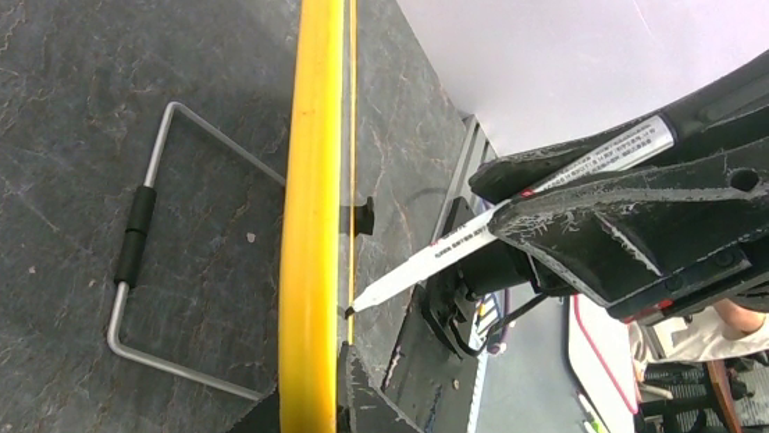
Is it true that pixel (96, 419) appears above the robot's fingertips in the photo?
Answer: No.
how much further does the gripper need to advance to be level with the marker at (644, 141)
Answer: Still 7.0 cm.
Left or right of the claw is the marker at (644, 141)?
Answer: Right, as far as I can tell.
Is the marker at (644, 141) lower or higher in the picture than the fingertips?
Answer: In the picture, the marker at (644, 141) appears higher than the fingertips.
